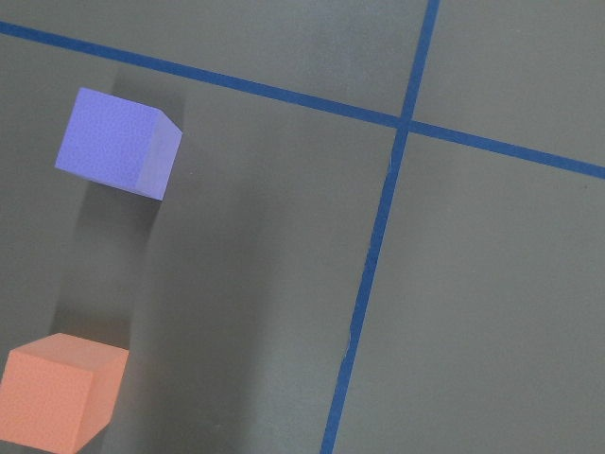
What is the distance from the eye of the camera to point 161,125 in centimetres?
32.0

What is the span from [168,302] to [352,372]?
163 millimetres

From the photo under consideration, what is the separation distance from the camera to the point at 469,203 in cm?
37.0

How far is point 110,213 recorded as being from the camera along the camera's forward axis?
1.198 feet

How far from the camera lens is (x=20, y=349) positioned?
300mm

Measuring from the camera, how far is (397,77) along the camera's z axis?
1.231 ft

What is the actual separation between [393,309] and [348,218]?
0.280 ft

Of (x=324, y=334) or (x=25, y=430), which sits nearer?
(x=25, y=430)

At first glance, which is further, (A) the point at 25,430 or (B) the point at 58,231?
(B) the point at 58,231

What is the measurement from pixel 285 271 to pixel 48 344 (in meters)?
0.19

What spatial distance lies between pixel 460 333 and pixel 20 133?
407mm

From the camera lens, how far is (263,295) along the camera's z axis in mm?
363

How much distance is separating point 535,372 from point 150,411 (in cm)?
32.0

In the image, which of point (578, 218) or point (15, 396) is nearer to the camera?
point (15, 396)

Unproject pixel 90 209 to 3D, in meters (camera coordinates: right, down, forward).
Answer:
(-0.178, -0.013, 0.365)

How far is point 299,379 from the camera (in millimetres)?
360

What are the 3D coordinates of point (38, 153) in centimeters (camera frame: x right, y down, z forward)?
(-22.3, -6.1, 36.7)

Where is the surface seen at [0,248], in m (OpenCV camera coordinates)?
(-0.252, 0.019, 0.362)

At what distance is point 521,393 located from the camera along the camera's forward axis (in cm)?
36.2

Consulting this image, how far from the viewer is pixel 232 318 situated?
1.187 ft

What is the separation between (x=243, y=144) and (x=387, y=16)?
167 millimetres
